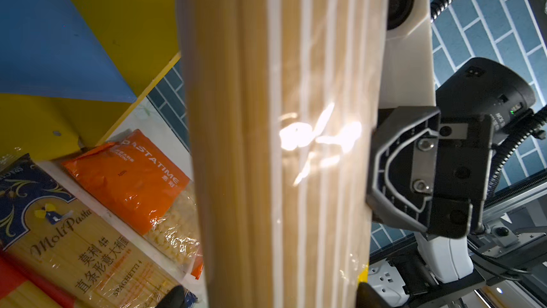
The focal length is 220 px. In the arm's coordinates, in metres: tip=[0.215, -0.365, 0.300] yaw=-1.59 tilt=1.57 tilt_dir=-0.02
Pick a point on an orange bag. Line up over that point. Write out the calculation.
Orange bag: pixel (128, 174)
Where the gripper would land: below the picture
Offset right in the picture ≈ -0.075 m
Offset up in the picture ≈ 0.261 m
Picture right, in the arm's axes = (cos(yaw), sin(yaw)) = (cos(-1.59), sin(-1.59)) = (-0.019, -1.000)
Picture up, in the arm's axes = (-sin(yaw), cos(yaw)) = (1.000, -0.019)
Move = offset right × picture right + offset up × picture up = -0.075 × (-0.019, -1.000) + 0.261 × (1.000, -0.019) = (0.262, 0.070) m
Goal = tip + move = (0.215, -0.365) + (0.262, 0.070) = (0.477, -0.295) m
Length of the move = √(0.262² + 0.070²) = 0.271 m
Lined up before the move (within 0.02 m)? 0.271 ≥ 0.02, so no
